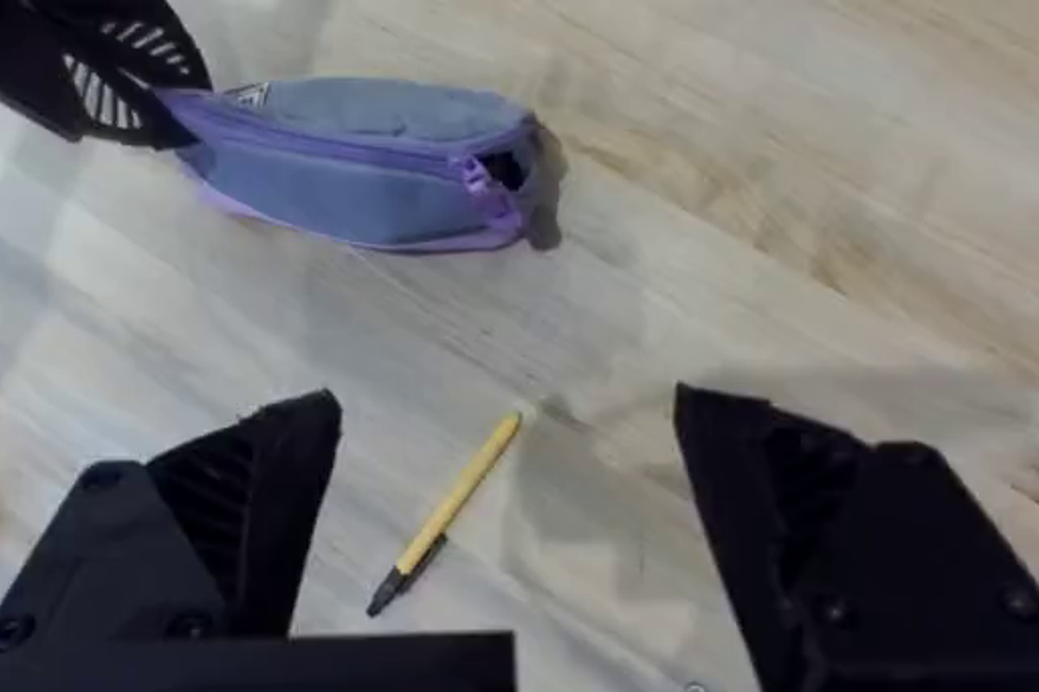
Next: overall length of the bag at pixel (384, 164).

Approximately 7.7 in

